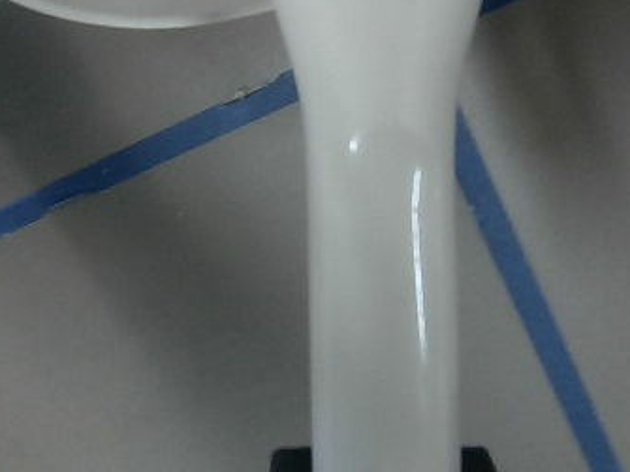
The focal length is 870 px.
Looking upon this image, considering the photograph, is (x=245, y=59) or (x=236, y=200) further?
(x=236, y=200)

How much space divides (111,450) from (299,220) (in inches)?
5.04

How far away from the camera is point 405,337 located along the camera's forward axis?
0.13 metres

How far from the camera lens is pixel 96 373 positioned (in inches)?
12.96

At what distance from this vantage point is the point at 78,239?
1.010ft

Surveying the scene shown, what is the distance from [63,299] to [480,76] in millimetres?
170

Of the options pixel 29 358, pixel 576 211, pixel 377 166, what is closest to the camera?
pixel 377 166

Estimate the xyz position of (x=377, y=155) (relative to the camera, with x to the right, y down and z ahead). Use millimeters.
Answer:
(9, -12, 125)

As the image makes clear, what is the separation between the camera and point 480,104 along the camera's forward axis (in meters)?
0.26

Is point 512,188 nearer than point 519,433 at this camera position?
Yes

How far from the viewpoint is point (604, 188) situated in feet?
0.85

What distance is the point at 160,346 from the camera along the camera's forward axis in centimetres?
31.8

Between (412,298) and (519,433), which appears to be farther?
(519,433)

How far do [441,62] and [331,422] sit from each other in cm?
5.6

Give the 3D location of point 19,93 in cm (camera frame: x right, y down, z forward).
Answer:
(-9.9, -4.8, 29.0)

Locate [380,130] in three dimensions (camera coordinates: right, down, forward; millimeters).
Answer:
(9, -15, 124)

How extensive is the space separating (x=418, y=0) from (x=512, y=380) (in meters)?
0.19

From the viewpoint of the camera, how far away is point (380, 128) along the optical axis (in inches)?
4.90

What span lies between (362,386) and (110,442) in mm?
235

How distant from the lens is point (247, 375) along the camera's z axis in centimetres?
31.4

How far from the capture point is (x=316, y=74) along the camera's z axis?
0.13 meters

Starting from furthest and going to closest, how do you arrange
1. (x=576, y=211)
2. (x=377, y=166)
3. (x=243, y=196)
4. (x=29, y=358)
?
(x=29, y=358)
(x=243, y=196)
(x=576, y=211)
(x=377, y=166)

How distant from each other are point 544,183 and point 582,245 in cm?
2.3
